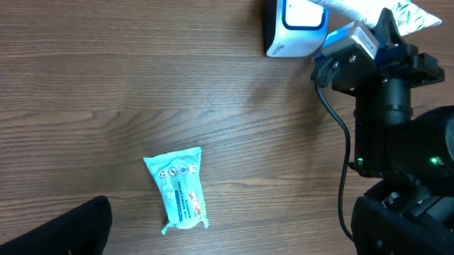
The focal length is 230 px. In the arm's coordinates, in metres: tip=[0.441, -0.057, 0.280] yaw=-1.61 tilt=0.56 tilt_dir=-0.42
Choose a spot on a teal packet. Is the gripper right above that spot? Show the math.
Teal packet: at (174, 166)
Spot straight below the gripper: (188, 159)
Error right in the image ≈ -0.021 m
Error up in the image ≈ -0.011 m
Image right, in the arm's axes = (cos(yaw), sin(yaw)) = (cos(-1.61), sin(-1.61)) = (-0.039, -0.999)
Image up, in the arm's axes = (-sin(yaw), cos(yaw)) = (0.999, -0.039)
Move = error right · image right + error up · image up = -0.021 · (-0.039, -0.999) + (-0.011) · (0.999, -0.039) = (-0.010, 0.021) m
Goal = tip + move = (0.441, -0.057) + (-0.010, 0.021) = (0.431, -0.036) m
Length of the move = √((-0.010)² + 0.021²) = 0.023 m
Lined up (within 0.02 m)? 0.023 ≥ 0.02, so no
